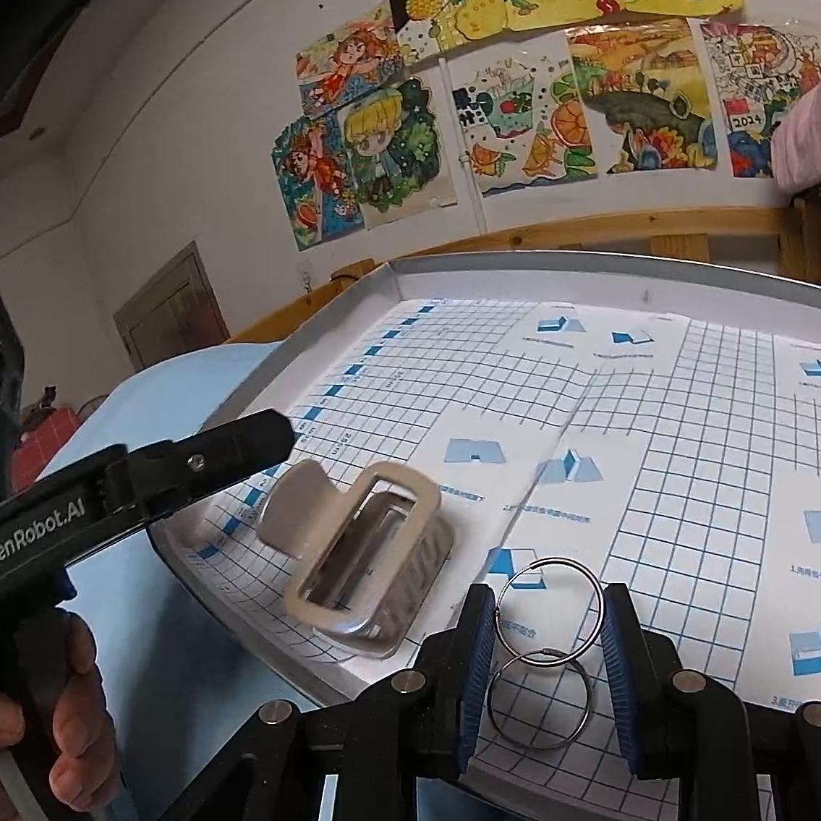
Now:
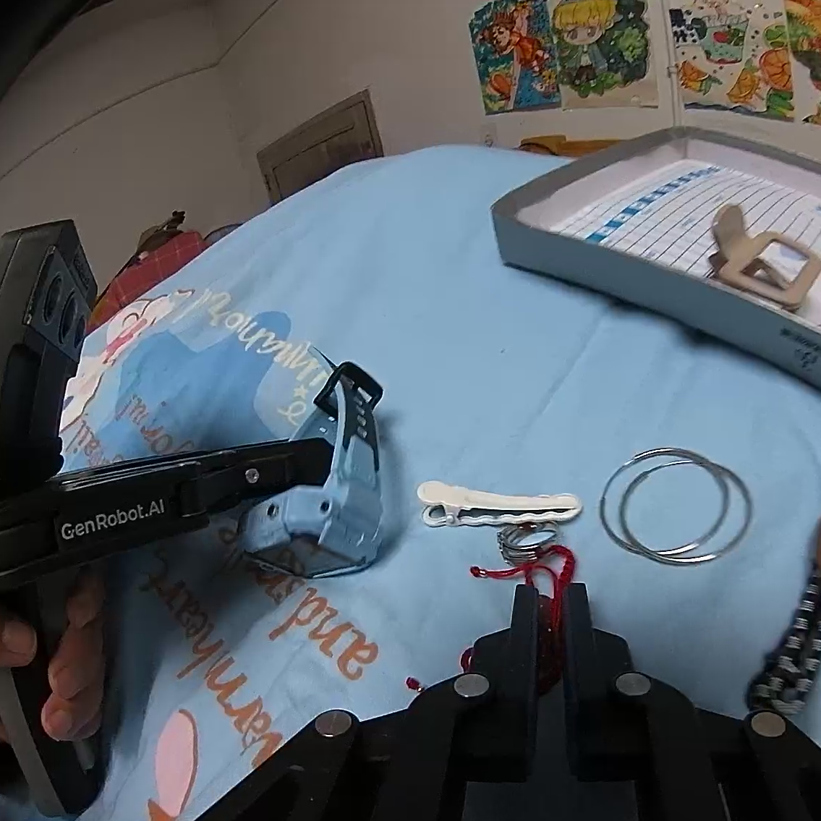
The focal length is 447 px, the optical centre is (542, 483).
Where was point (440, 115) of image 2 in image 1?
[260, 259]
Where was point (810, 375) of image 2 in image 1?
hidden
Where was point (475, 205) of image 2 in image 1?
hidden
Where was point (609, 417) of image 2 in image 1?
hidden
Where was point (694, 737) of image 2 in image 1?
on the gripper
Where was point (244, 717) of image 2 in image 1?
out of view
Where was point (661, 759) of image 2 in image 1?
on the gripper
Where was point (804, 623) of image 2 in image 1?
out of view
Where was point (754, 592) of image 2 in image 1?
out of view
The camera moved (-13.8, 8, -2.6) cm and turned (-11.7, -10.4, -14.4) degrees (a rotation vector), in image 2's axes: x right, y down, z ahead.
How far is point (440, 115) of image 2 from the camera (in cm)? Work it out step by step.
Same point in image 1: (260, 259)
Lens distortion: too large to triangulate
Depth by eye ≈ 97.9 cm
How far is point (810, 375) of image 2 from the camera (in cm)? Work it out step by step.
Same point in image 1: hidden, so can't triangulate
Depth by eye ≈ 15.5 cm
